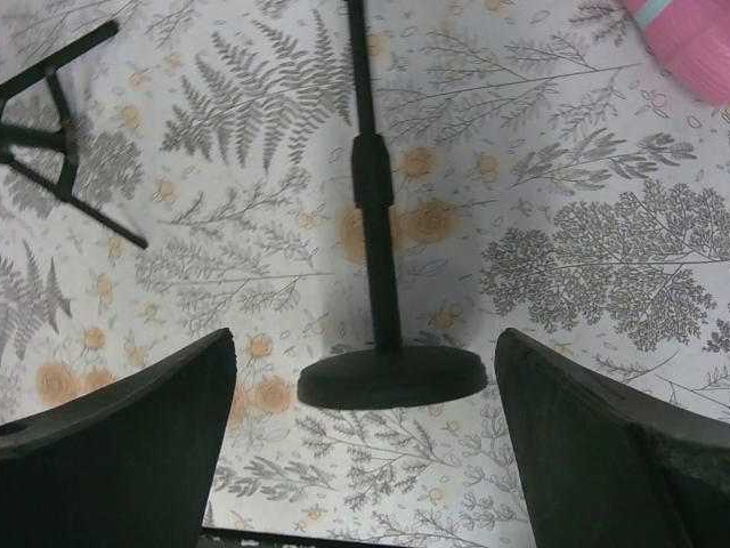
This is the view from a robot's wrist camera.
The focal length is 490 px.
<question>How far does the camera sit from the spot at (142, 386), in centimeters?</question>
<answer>9.8</answer>
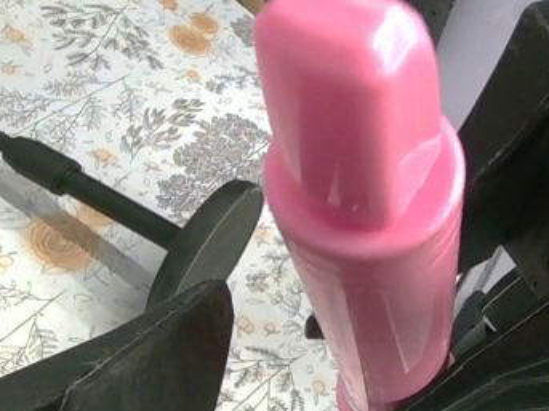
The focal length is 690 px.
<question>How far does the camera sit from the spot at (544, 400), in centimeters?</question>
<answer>20.4</answer>
